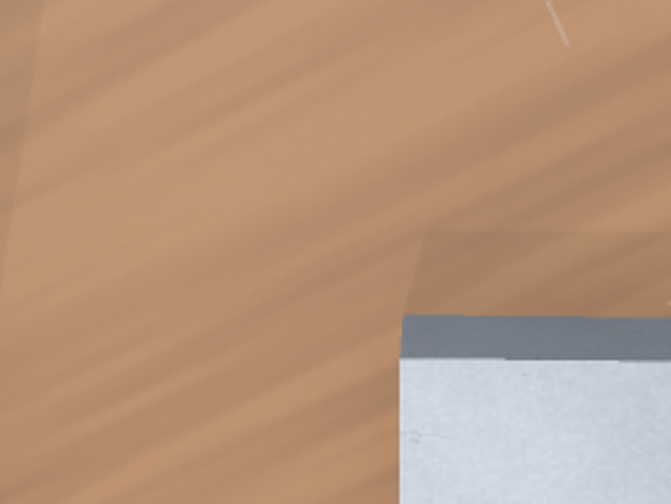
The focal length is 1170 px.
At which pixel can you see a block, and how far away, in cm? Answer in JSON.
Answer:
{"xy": [557, 432], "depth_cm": 12.3}

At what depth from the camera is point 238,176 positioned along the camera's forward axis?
0.426 ft

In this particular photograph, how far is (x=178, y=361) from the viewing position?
5.42 inches

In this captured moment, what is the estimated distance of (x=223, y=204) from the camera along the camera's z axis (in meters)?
0.131

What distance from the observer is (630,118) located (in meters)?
0.124

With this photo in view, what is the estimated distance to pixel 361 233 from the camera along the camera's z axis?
0.429 feet

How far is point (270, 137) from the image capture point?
0.420ft
